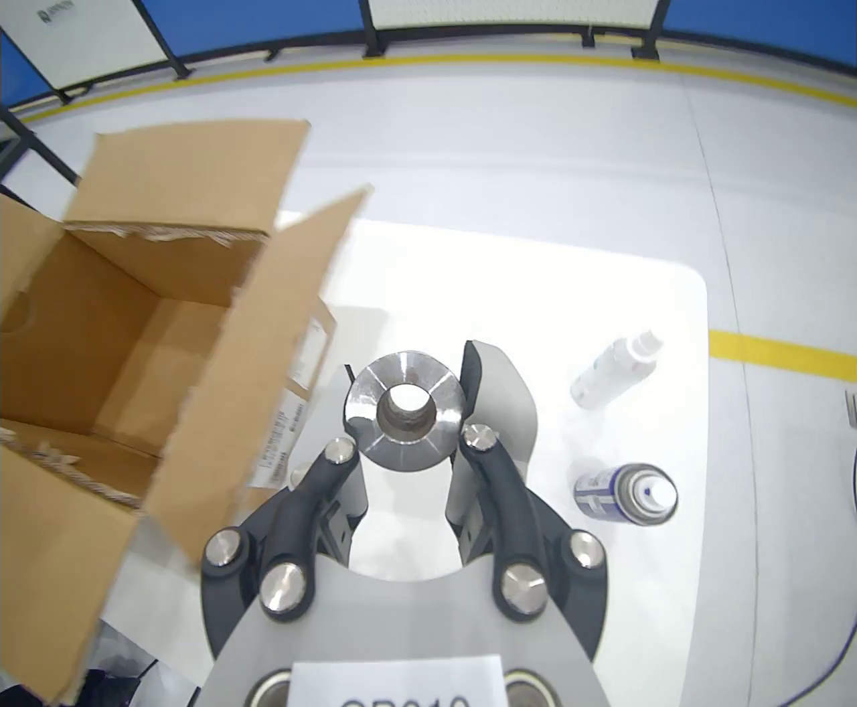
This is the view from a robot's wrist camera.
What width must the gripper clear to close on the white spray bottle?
0.039 m

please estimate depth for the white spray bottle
0.264 m

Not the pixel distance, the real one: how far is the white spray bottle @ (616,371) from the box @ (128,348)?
0.600 m

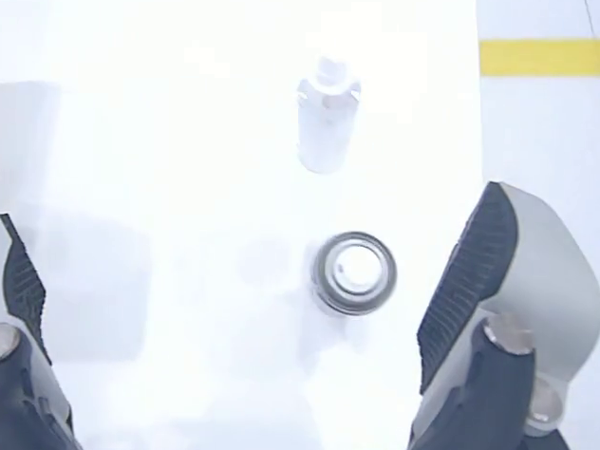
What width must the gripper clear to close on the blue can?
0.043 m

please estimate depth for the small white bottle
0.283 m

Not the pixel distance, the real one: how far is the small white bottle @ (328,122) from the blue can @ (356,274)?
0.097 m

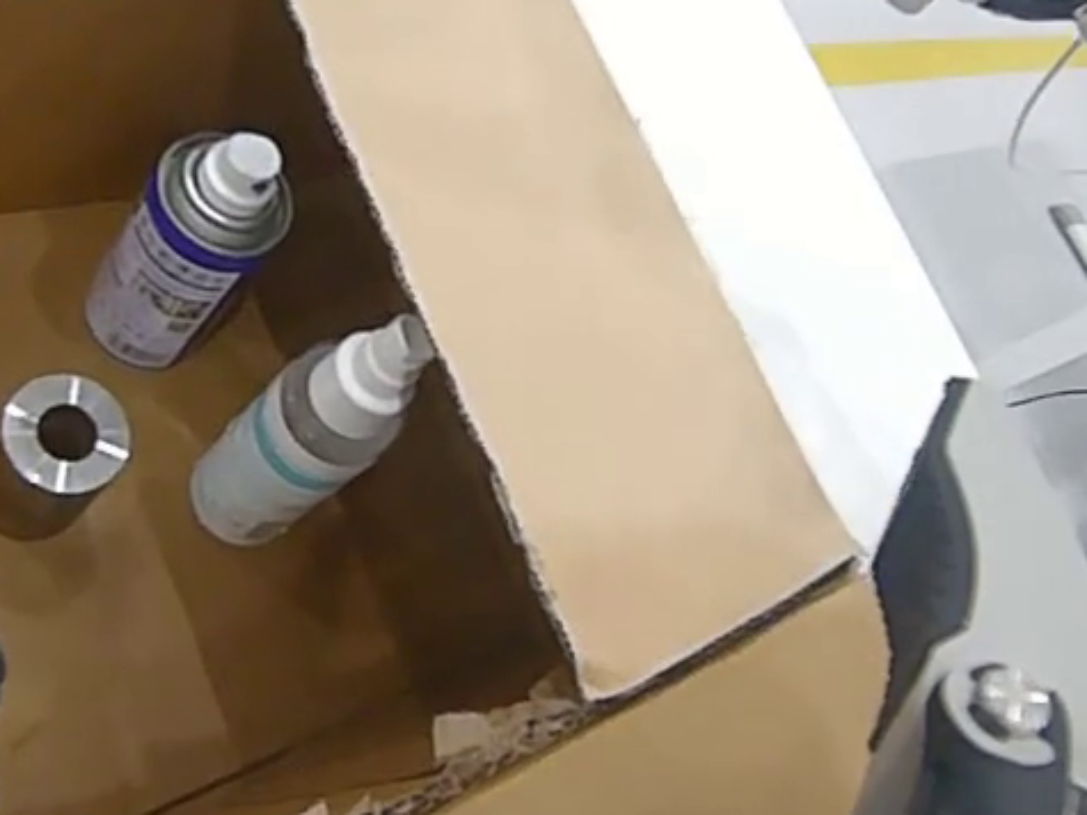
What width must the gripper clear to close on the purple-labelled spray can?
0.041 m

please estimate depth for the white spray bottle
0.329 m

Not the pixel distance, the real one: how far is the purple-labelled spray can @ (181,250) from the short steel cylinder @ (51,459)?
0.074 m

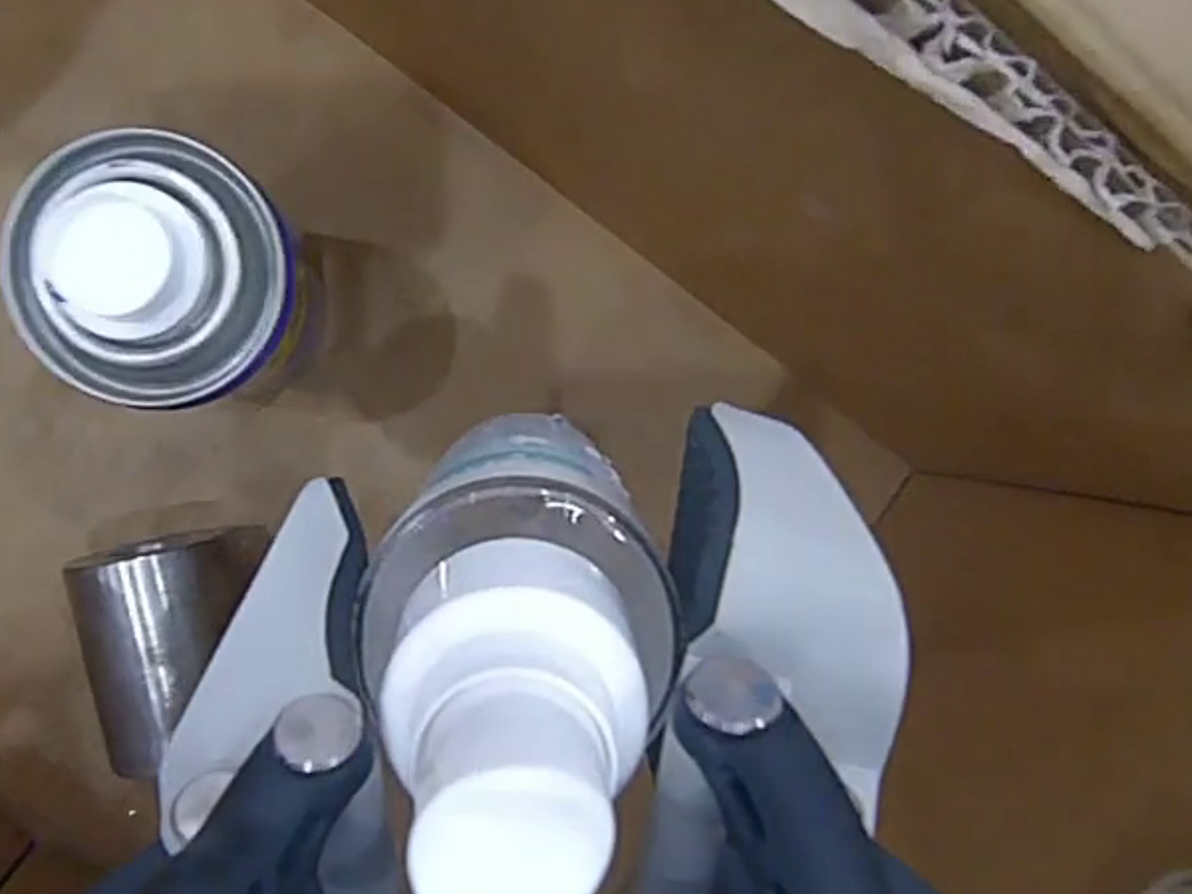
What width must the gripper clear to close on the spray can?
0.045 m

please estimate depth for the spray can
0.138 m

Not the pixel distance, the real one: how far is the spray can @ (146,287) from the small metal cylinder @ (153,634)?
0.107 m

